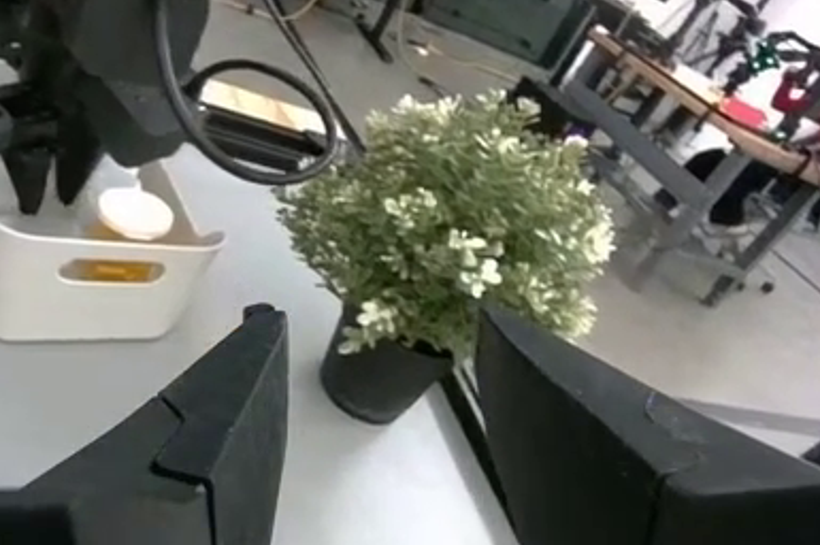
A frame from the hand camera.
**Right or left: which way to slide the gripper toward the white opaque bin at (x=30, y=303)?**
left

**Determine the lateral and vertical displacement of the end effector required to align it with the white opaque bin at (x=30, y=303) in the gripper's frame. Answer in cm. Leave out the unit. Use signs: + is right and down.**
[-17.0, 11.3]

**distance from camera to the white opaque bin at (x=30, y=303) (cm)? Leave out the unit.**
36.5

